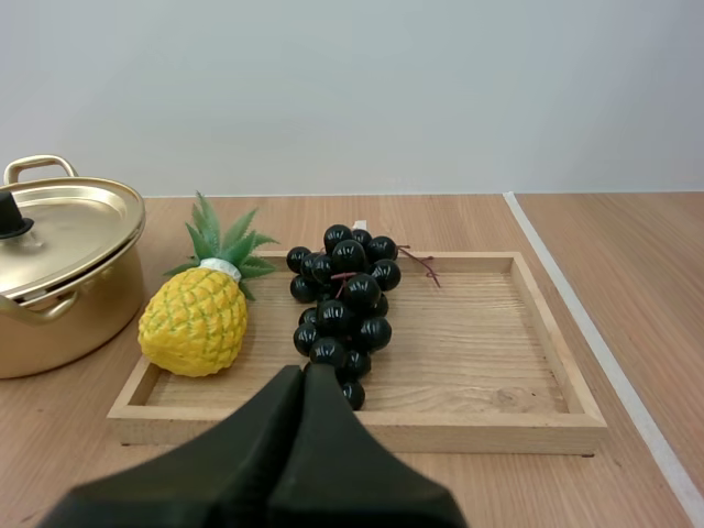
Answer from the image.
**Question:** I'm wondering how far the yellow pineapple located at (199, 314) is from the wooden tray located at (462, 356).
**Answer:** about 164 millimetres

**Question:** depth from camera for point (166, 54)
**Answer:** about 400 millimetres

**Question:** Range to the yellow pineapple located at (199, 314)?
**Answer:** about 236 millimetres

